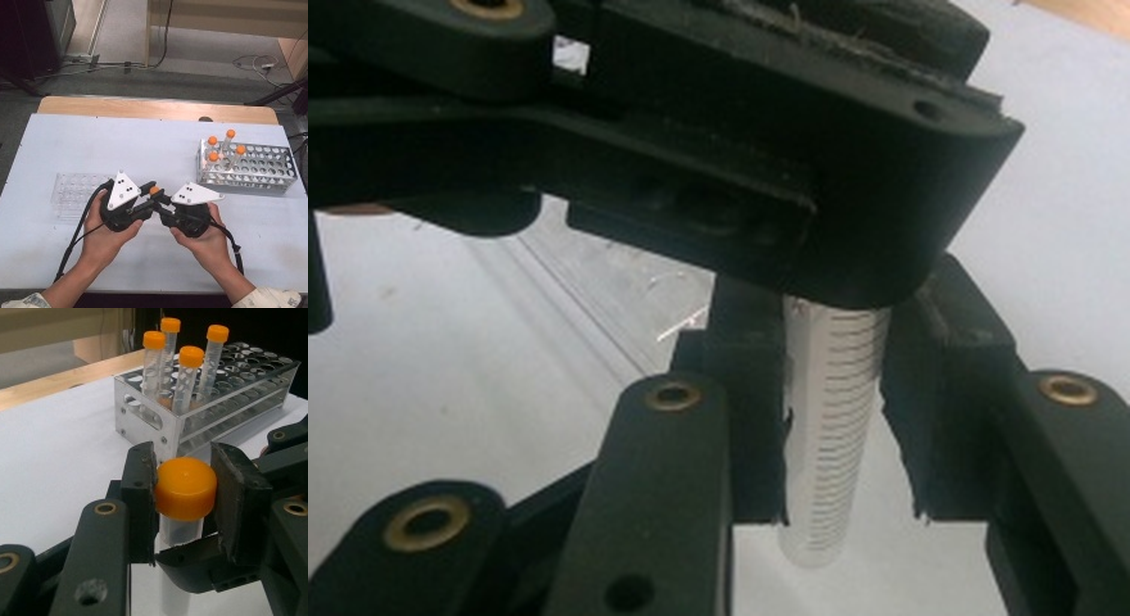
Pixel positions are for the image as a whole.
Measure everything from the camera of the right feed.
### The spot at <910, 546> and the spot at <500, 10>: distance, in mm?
167 millimetres

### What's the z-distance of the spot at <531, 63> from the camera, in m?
0.071 metres

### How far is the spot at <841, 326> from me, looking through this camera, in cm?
8.6 centimetres

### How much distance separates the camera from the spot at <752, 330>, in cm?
8.1 centimetres

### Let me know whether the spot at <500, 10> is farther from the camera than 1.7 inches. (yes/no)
yes

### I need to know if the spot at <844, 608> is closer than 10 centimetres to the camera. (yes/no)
no

